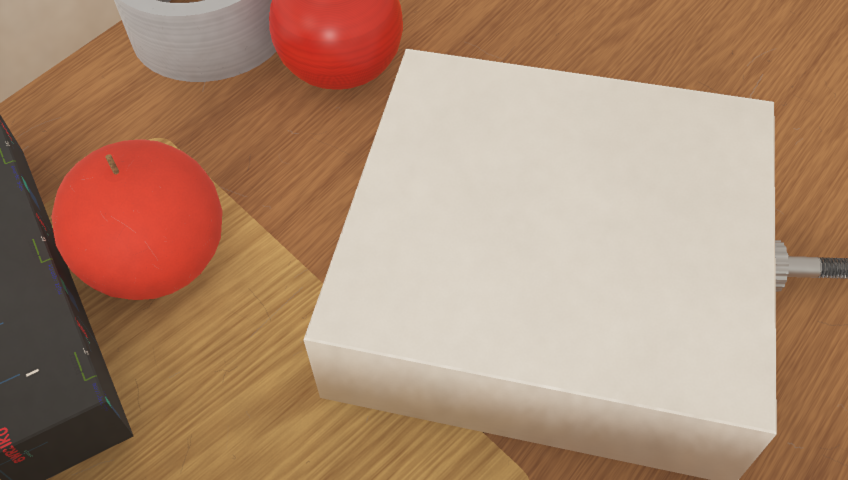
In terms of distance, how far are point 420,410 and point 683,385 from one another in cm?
10.9

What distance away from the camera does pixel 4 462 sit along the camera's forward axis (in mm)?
329

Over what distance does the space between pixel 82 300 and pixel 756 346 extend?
0.989 ft

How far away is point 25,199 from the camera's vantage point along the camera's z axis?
393 mm

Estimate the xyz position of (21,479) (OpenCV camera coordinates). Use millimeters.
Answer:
(-163, 97, 343)

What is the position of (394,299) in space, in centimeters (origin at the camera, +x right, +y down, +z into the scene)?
(-1.2, 2.4, 33.7)

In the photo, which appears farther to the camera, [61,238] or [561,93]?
[561,93]

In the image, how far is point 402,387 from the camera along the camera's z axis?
1.125ft

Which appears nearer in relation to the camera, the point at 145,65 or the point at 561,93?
the point at 561,93

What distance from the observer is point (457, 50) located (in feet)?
1.637

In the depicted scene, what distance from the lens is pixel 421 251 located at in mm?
350

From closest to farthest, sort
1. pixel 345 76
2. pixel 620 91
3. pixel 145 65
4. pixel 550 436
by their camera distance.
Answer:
pixel 550 436, pixel 620 91, pixel 345 76, pixel 145 65

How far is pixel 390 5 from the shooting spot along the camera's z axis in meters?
0.445

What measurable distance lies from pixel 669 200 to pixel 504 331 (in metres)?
0.097

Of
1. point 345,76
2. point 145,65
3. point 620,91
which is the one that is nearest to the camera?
point 620,91

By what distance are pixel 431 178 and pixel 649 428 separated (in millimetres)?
138

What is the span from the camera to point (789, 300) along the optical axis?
39.7 cm

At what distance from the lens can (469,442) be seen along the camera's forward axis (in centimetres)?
36.0

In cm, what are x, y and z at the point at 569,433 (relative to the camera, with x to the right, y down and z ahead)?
(5.9, 7.8, 34.2)

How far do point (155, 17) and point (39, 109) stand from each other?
0.090 metres

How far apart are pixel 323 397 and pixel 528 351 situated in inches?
3.95

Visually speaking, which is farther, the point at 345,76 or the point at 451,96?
the point at 345,76

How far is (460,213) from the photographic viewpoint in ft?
1.183
